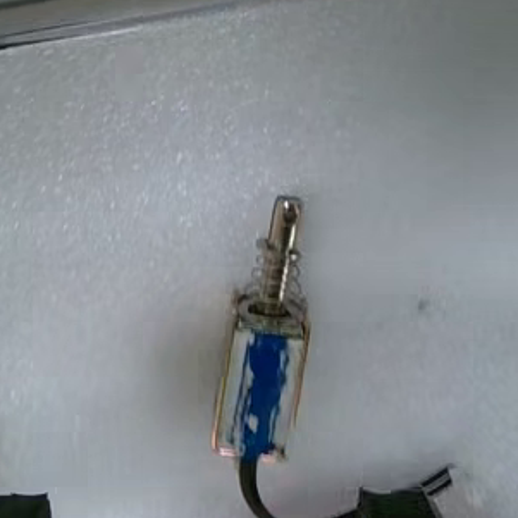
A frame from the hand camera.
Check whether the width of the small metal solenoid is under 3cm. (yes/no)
yes

